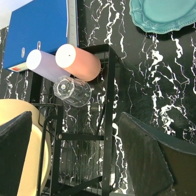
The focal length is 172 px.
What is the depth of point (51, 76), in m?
0.523
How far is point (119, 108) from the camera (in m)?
0.485
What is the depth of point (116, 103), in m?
0.491
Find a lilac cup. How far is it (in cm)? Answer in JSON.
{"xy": [43, 64], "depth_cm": 47.9}
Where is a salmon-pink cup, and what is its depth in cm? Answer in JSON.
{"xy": [79, 63], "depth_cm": 43.6}
